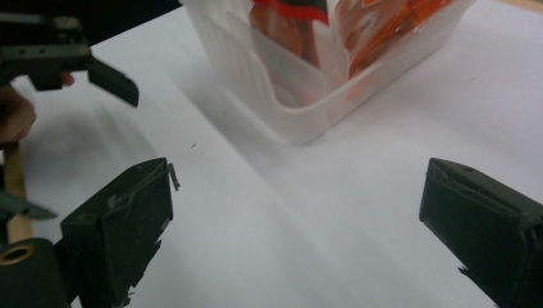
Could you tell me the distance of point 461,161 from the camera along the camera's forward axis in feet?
0.66

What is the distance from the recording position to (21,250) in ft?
0.18

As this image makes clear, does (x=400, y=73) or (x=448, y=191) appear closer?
(x=448, y=191)

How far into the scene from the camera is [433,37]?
0.793 feet

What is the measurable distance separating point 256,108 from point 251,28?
0.210 feet

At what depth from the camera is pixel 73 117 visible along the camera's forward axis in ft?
0.95

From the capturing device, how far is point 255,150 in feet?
0.76

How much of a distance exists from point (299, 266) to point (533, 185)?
0.545 feet

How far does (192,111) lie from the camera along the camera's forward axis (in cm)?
27.0

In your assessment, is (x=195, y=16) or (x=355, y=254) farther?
(x=195, y=16)

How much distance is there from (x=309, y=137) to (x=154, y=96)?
173 mm

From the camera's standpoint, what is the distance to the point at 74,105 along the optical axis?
0.980 ft

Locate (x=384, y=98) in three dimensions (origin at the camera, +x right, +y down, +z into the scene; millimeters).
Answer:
(101, -49, 246)

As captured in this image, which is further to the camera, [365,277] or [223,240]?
[223,240]

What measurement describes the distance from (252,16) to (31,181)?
0.796 ft

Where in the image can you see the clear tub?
(320, 84)

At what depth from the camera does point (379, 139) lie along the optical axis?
22.3cm

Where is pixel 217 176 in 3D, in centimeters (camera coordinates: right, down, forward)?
(-4.3, 1.8, 22.3)
